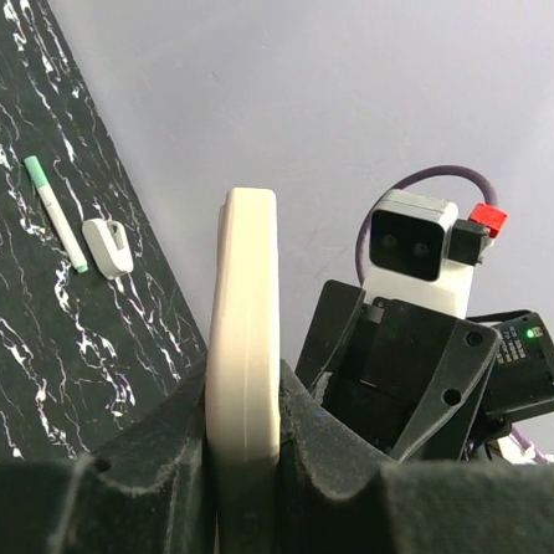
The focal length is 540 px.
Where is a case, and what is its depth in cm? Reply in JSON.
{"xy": [245, 286], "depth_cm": 10.1}
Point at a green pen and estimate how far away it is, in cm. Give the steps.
Position in the image: (56, 214)
Edges: (27, 157), (84, 272)
Size in the image = √((84 - 27)² + (272 - 157)²) = 128 px
Real size ≈ 12.3 cm
Depth = focal length · real size / size in the image = 540 · 12.3 / 128 = 51.9 cm
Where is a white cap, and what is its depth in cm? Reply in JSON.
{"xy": [108, 246], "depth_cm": 57.3}
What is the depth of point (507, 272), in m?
0.698
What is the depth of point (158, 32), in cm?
69.7
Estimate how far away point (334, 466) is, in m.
0.075
